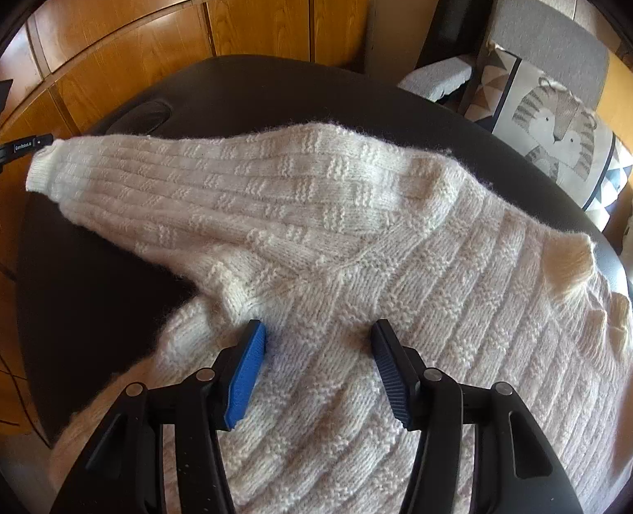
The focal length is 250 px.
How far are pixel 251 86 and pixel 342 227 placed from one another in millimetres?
269

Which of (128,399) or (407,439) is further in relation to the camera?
(407,439)

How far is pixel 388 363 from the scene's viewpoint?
0.276 ft

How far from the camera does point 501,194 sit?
163 millimetres

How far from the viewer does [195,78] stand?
0.32m

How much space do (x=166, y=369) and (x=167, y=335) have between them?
0.02 m

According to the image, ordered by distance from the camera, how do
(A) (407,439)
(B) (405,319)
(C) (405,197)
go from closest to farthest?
1. (A) (407,439)
2. (B) (405,319)
3. (C) (405,197)

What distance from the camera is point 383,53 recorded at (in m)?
0.81

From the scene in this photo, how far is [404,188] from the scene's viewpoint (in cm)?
14.4

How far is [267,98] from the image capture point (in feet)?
0.80

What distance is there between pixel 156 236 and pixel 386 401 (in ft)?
0.52

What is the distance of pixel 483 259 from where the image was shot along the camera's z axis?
0.397 ft

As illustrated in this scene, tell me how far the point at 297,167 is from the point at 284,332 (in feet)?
0.33

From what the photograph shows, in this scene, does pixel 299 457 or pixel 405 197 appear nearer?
pixel 299 457

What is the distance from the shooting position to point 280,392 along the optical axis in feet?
0.32

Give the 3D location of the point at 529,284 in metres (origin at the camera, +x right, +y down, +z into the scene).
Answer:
(0.127, 0.015, 0.110)

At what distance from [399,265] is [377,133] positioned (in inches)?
5.46

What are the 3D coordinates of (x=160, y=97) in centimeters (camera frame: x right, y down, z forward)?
(-25.6, -26.6, 29.4)

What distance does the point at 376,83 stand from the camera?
26.0 cm

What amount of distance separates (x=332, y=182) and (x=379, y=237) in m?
0.04

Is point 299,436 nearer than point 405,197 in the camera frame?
Yes

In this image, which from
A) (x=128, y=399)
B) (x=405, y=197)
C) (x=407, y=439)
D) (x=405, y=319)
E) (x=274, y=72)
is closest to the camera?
(x=128, y=399)

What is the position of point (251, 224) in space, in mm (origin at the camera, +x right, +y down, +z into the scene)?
(-36, -18, 136)
